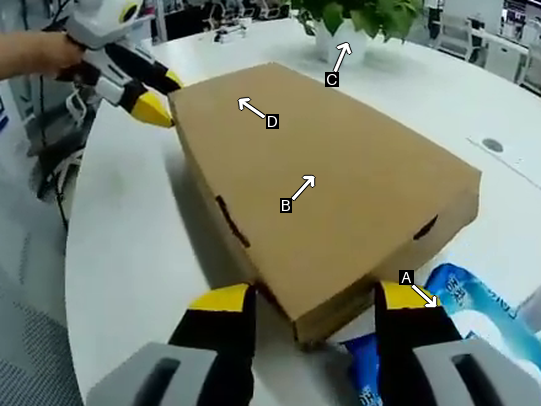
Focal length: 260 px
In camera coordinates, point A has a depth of 7.9 centimeters.
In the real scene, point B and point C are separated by 56.7 centimeters, point to point.
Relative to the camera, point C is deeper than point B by 39.4 centimeters.
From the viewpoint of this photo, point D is 23.3 centimeters away.
